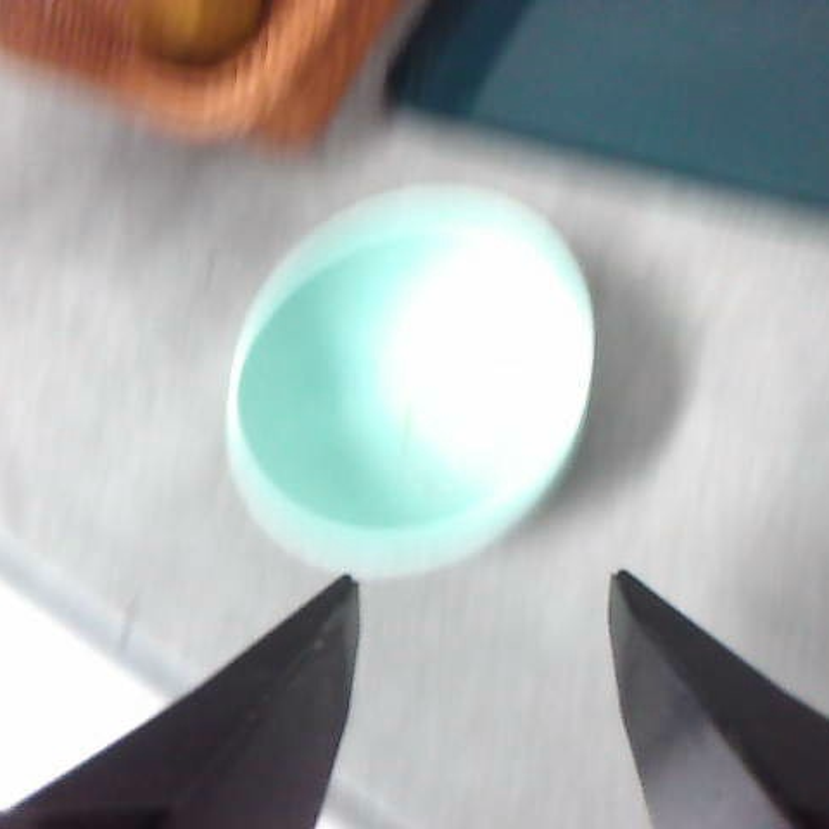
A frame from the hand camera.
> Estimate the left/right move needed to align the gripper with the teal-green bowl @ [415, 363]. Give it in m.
The lateral move that lines the hand up with the teal-green bowl @ [415, 363] is 0.026 m to the left.
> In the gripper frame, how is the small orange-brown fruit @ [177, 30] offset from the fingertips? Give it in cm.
Using the gripper's own axes, the move from the fingertips to the small orange-brown fruit @ [177, 30] is 13.6 cm to the left, 10.5 cm up and 28.5 cm forward.
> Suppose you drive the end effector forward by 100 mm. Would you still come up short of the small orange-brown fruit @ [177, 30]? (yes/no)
Yes
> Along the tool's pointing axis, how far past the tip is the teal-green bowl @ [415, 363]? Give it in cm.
Only counting the approach direction, the teal-green bowl @ [415, 363] is forward of the fingertip plane by 18.4 cm.
